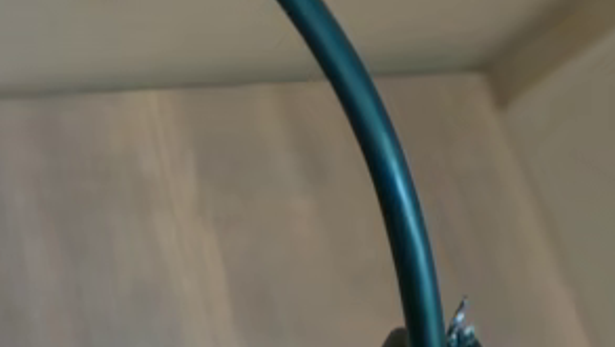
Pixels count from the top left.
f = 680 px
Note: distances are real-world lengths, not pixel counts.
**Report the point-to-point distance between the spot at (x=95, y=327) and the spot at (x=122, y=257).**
About 0.054 m.

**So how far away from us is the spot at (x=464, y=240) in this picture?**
0.692 m.

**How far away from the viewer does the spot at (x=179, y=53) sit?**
Roughly 0.593 m from the viewpoint.

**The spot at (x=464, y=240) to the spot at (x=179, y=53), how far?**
I'd say 0.330 m.

